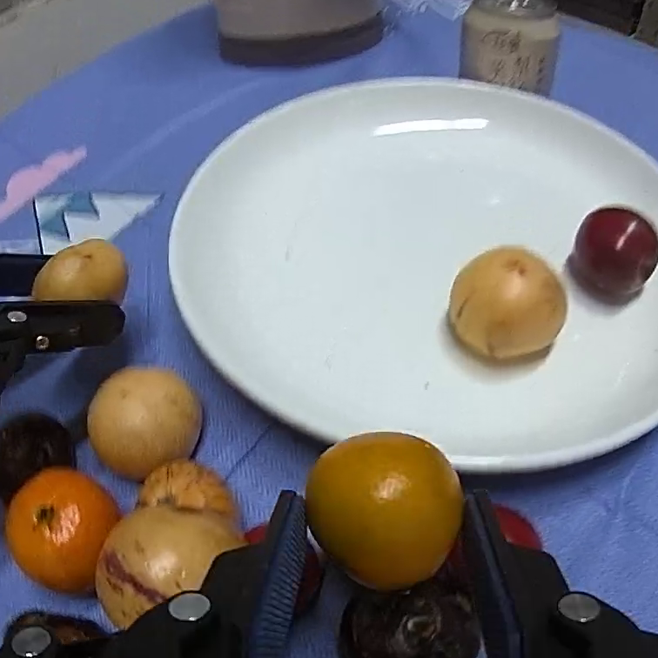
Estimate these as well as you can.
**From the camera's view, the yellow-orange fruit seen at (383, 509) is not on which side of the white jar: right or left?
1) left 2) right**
2

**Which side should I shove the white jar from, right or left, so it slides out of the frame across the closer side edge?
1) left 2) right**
1

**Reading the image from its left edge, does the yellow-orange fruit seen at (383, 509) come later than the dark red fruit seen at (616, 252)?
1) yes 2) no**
2

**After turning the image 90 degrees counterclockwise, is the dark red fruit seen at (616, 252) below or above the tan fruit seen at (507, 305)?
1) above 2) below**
1

